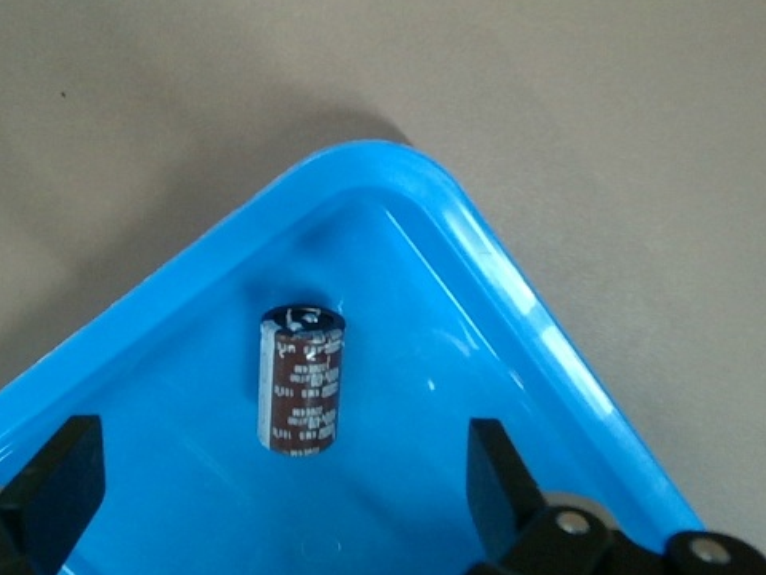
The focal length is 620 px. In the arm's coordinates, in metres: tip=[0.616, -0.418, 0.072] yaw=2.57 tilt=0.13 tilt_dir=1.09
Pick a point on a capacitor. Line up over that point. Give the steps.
Capacitor: at (300, 380)
Spot straight below the gripper: (291, 374)
Offset right in the picture ≈ 0.003 m
Offset up in the picture ≈ -0.001 m
Picture right, in the arm's axes = (cos(yaw), sin(yaw)) = (cos(2.57), sin(2.57)) = (-0.841, 0.541)
Picture up, in the arm's axes = (-sin(yaw), cos(yaw)) = (-0.541, -0.841)
Move = offset right × picture right + offset up × picture up = 0.003 × (-0.841, 0.541) + (-0.001) × (-0.541, -0.841) = (-0.002, 0.002) m
Goal = tip + move = (0.616, -0.418) + (-0.002, 0.002) = (0.614, -0.416) m
Length of the move = √((-0.002)² + 0.002²) = 0.003 m
Lined up before moving (within 0.02 m)? 0.003 < 0.02, so yes
